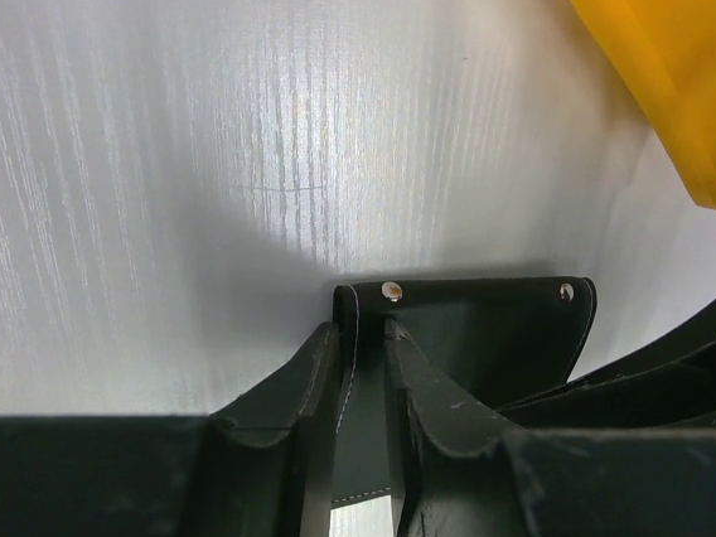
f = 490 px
Ranking pixel x=461, y=295 and pixel x=289, y=404 by distance from the camera, which comes out farther?
1: pixel x=461, y=295
2: pixel x=289, y=404
1
Compute the depth of pixel x=629, y=10 in camera coordinates.
1: 11.9 centimeters
2: 6.4 centimeters
3: 3.4 centimeters
4: 1.8 centimeters
1
Which has the larger depth value, pixel x=638, y=358 or pixel x=131, y=156?
1: pixel x=131, y=156
2: pixel x=638, y=358
2
Pixel x=492, y=138 and pixel x=629, y=10: distance?
1: 4.7 centimeters
2: 2.6 centimeters
1
